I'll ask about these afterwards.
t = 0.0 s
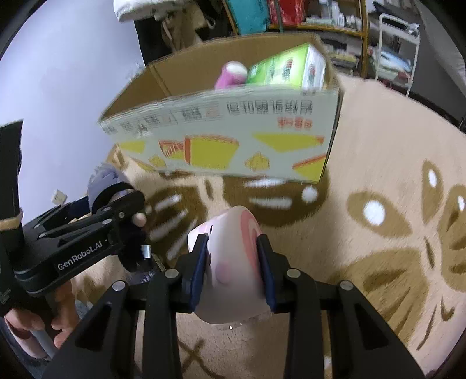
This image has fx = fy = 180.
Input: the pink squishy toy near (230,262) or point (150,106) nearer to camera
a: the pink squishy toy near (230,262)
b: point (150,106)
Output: a
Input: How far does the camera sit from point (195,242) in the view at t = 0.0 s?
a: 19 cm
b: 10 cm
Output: b
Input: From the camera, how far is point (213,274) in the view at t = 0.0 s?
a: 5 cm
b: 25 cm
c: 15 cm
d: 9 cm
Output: d
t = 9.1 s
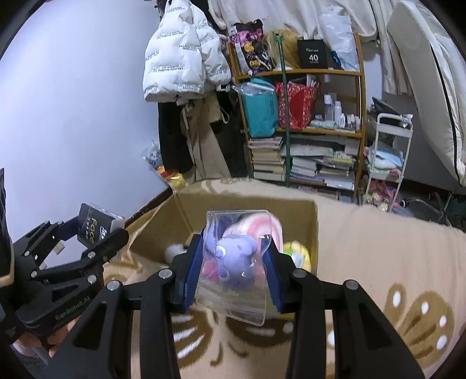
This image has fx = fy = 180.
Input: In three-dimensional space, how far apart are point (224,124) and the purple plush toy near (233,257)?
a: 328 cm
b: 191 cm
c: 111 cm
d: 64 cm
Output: c
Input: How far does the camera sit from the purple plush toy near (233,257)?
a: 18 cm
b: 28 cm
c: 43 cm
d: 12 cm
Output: d
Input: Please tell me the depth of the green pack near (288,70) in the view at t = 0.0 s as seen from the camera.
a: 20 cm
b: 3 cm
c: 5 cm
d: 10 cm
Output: d
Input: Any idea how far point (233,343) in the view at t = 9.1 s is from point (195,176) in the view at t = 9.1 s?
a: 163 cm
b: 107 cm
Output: b
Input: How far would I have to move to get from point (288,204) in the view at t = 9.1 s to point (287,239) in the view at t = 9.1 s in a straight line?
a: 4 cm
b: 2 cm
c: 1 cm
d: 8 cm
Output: d
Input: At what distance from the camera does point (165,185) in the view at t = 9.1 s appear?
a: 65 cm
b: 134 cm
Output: b
